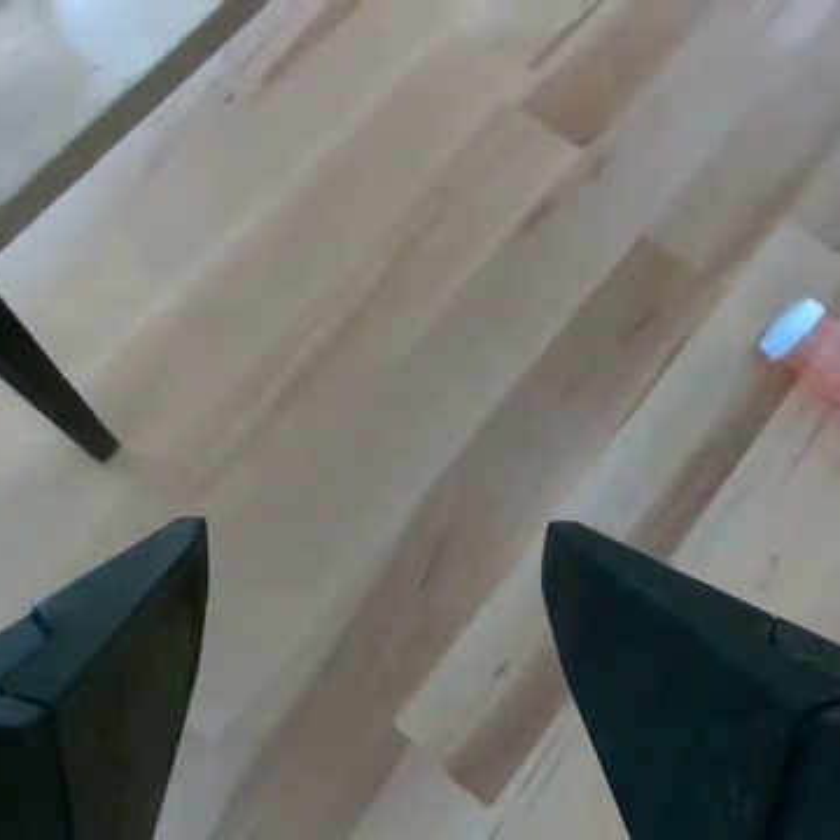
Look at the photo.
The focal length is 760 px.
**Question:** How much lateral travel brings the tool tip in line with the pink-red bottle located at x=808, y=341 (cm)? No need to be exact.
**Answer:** right by 19 cm

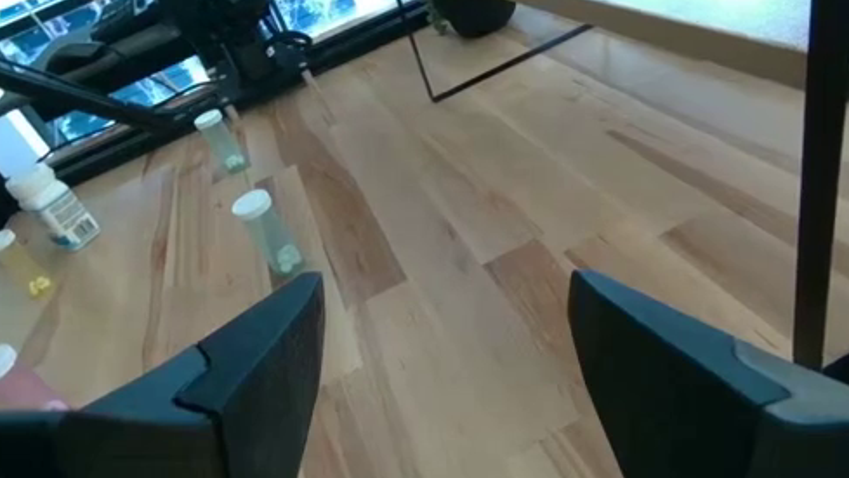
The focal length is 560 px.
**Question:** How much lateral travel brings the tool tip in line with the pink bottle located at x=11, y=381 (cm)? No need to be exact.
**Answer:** left by 24 cm

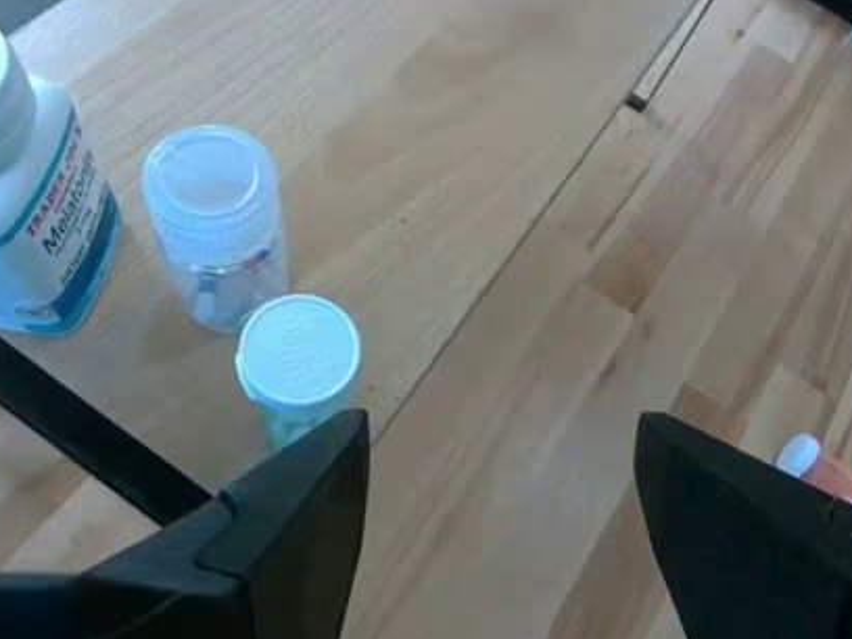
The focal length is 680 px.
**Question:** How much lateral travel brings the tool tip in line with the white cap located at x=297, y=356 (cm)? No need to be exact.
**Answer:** left by 4 cm

